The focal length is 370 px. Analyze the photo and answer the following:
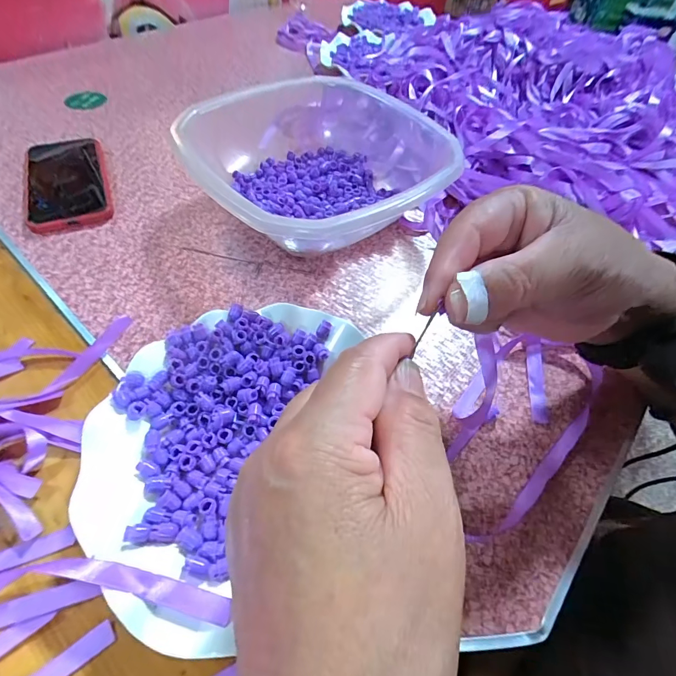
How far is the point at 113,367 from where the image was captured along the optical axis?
25.4 cm

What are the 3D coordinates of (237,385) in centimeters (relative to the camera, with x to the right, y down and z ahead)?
(-6.3, 3.0, 23.2)

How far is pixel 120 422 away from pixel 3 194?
12.13 inches

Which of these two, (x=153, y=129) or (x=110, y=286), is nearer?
(x=110, y=286)

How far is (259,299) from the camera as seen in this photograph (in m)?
0.298

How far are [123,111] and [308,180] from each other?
292 millimetres

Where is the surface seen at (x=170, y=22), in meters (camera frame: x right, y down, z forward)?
(-0.305, -0.576, 0.680)

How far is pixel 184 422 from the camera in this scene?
222 millimetres

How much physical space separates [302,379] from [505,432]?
13.8 centimetres

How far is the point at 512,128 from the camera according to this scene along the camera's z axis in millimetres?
408

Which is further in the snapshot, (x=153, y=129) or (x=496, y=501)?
(x=153, y=129)

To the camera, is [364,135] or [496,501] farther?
[364,135]

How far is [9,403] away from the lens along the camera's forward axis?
226 mm

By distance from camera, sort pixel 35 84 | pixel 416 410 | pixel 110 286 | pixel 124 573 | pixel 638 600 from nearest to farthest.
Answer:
pixel 416 410 → pixel 124 573 → pixel 638 600 → pixel 110 286 → pixel 35 84

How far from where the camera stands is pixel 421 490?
0.338ft

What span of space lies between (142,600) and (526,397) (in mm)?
250

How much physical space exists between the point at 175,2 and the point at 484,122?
62.9 cm

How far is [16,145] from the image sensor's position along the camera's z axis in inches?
16.04

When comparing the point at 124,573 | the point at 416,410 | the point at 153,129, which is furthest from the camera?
the point at 153,129

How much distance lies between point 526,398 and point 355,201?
23.0 cm

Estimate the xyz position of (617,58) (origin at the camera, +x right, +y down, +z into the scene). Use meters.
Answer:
(0.369, -0.370, 0.492)

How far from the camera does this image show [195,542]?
183mm

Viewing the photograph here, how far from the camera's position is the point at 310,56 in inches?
24.21
